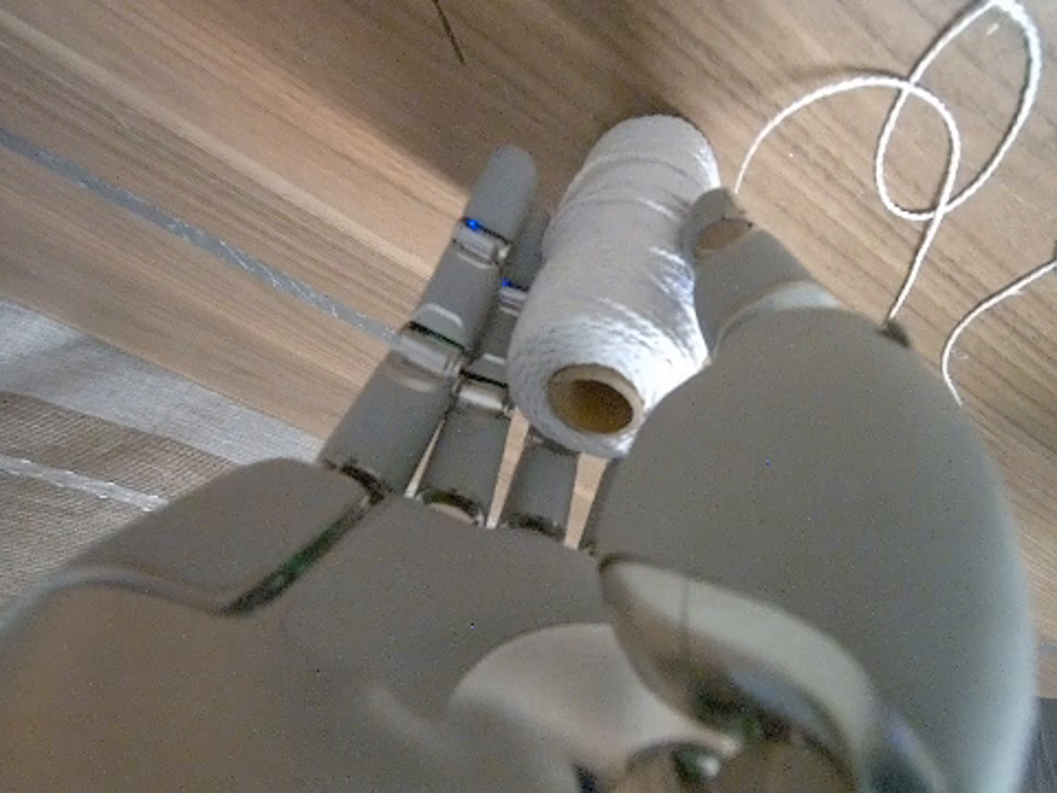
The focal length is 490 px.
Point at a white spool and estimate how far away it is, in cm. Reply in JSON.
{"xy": [615, 280], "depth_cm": 10.5}
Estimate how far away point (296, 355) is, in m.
0.36
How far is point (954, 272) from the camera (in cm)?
18.2
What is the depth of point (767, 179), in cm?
17.0
